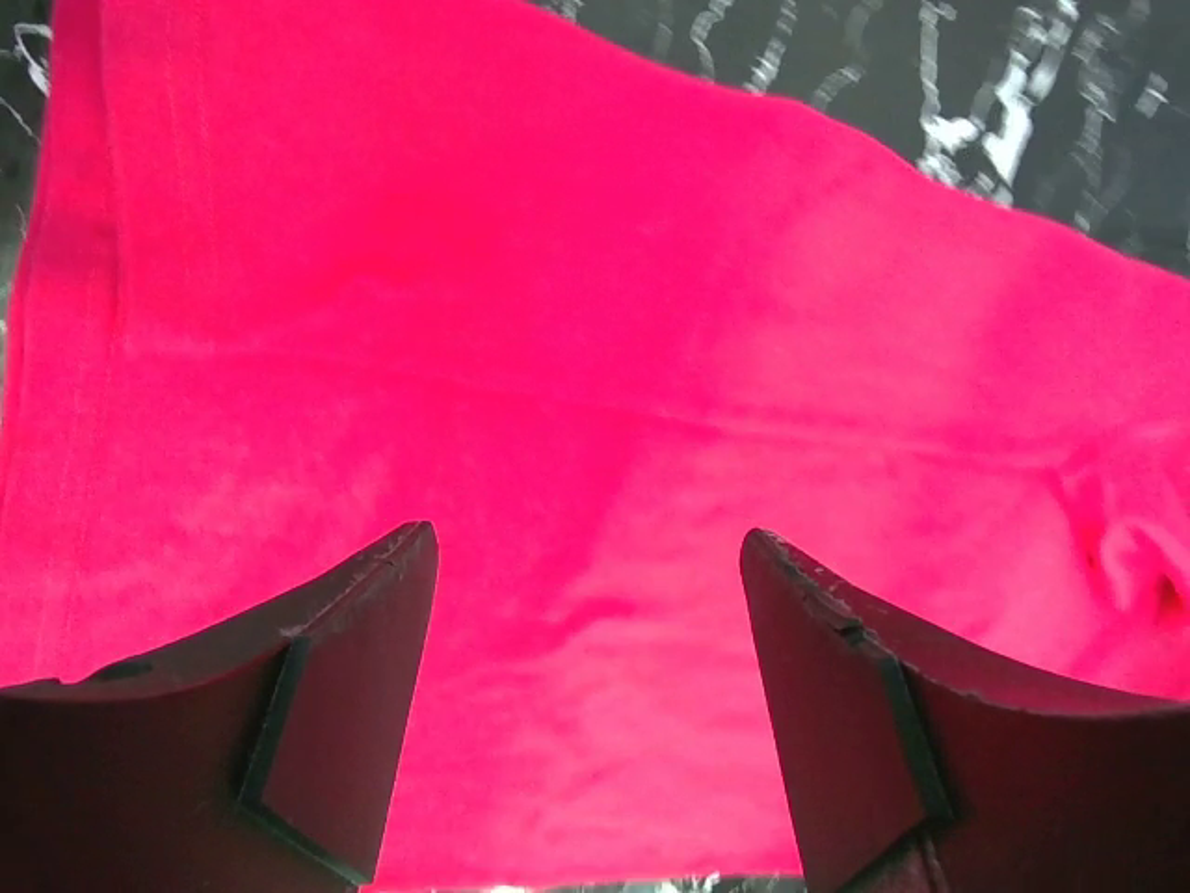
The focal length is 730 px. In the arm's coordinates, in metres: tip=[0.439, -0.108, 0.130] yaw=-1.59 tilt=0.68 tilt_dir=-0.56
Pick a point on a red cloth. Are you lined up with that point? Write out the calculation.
Red cloth: pixel (374, 265)
Spot straight below the gripper: (467, 419)
Offset right in the picture ≈ -0.027 m
Offset up in the picture ≈ 0.051 m
Picture right, in the arm's axes = (cos(yaw), sin(yaw)) = (cos(-1.59), sin(-1.59)) = (-0.019, -1.000)
Picture up, in the arm's axes = (-sin(yaw), cos(yaw)) = (1.000, -0.019)
Move = offset right * picture right + offset up * picture up = -0.027 * (-0.019, -1.000) + 0.051 * (1.000, -0.019) = (0.052, 0.026) m
Goal = tip + move = (0.439, -0.108) + (0.052, 0.026) = (0.491, -0.082) m
Length of the move = sqrt(0.052^2 + 0.026^2) = 0.058 m
Lined up (within 0.02 m)? 0.058 >= 0.02, so no
